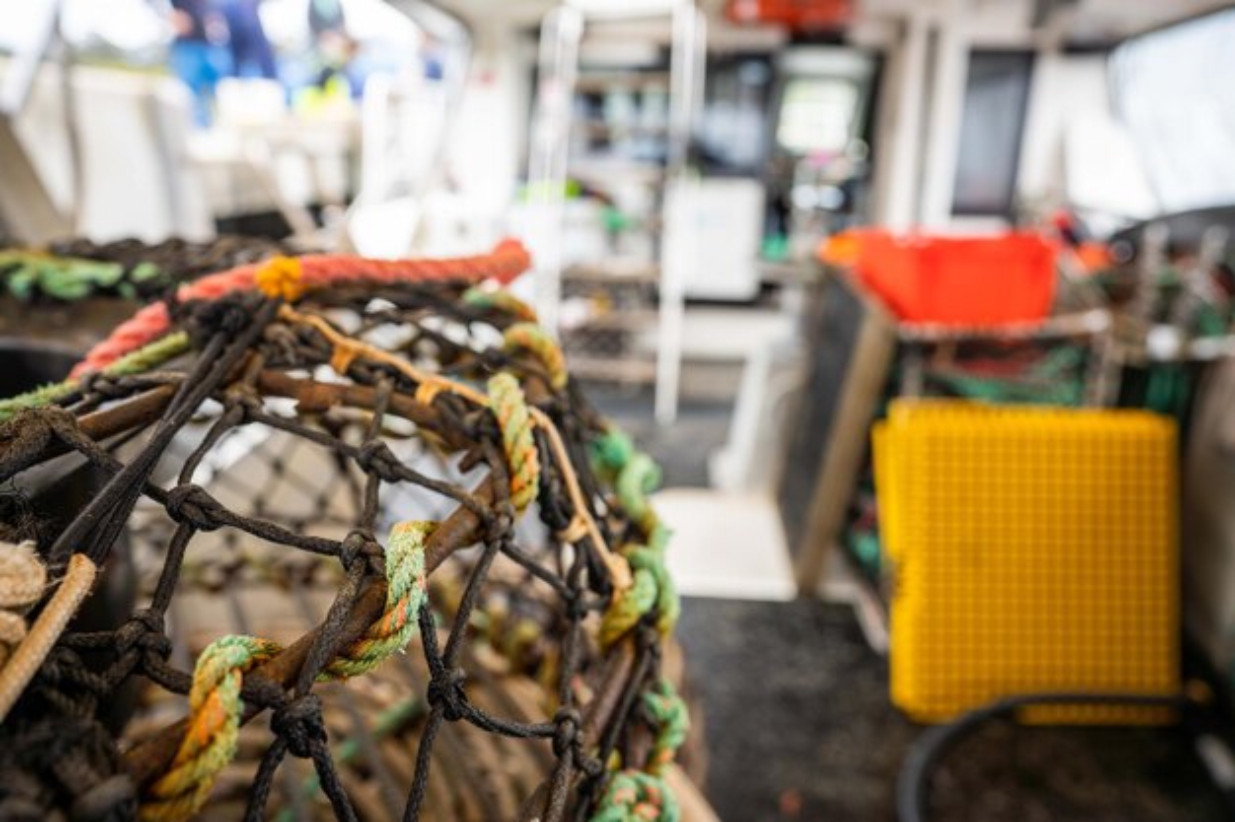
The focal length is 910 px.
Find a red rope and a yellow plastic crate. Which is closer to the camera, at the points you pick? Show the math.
Red rope: pixel (310, 276), depth ≈ 57.7 cm
Yellow plastic crate: pixel (1028, 558), depth ≈ 160.4 cm
Compare the depths: 57.7 < 160.4
Answer: red rope
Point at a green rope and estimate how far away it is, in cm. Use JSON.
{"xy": [397, 604], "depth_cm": 38.3}
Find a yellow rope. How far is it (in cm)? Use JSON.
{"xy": [482, 401], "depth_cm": 50.9}
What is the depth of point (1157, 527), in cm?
160.8
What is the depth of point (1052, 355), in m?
1.830
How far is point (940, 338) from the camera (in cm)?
181.1
